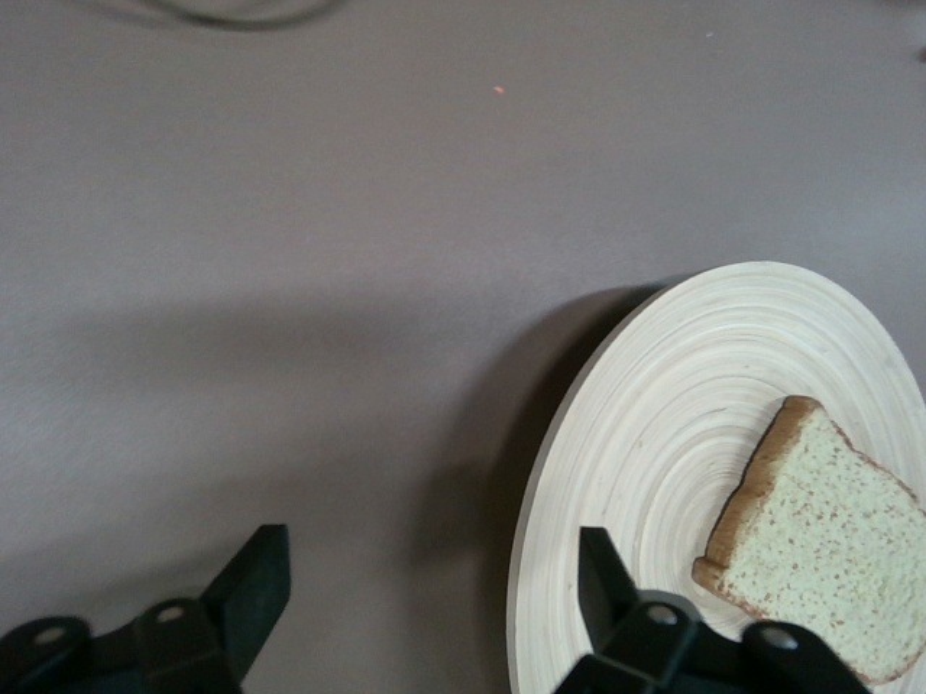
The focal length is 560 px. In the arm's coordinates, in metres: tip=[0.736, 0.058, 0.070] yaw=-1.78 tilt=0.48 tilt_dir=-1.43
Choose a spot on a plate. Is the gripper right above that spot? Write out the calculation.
Plate: at (657, 427)
Where the gripper would land: (366, 519)
Gap right in the picture ≈ 0.140 m
Gap up in the picture ≈ 0.033 m
Picture right, in the arm's axes = (cos(yaw), sin(yaw)) = (cos(-1.78), sin(-1.78)) = (-0.208, -0.978)
Picture up, in the arm's axes = (-sin(yaw), cos(yaw)) = (0.978, -0.208)
Move = gap right × picture right + gap up × picture up = 0.140 × (-0.208, -0.978) + 0.033 × (0.978, -0.208) = (0.003, -0.144) m
Target = tip + move = (0.736, 0.058) + (0.003, -0.144) = (0.739, -0.086) m
Distance to move = √(0.003² + (-0.144)²) = 0.144 m
Lined up (within 0.02 m)? 0.144 ≥ 0.02, so no
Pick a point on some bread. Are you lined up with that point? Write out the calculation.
Bread: at (818, 541)
Where the gripper would land: (366, 519)
Gap right in the picture ≈ 0.238 m
Gap up in the picture ≈ -0.032 m
Picture right, in the arm's axes = (cos(yaw), sin(yaw)) = (cos(-1.78), sin(-1.78)) = (-0.208, -0.978)
Picture up, in the arm's axes = (-sin(yaw), cos(yaw)) = (0.978, -0.208)
Move = gap right × picture right + gap up × picture up = 0.238 × (-0.208, -0.978) + (-0.032) × (0.978, -0.208) = (-0.081, -0.226) m
Target = tip + move = (0.736, 0.058) + (-0.081, -0.226) = (0.655, -0.168) m
Distance to move = √((-0.081)² + (-0.226)²) = 0.240 m
Lined up (within 0.02 m)? 0.240 ≥ 0.02, so no
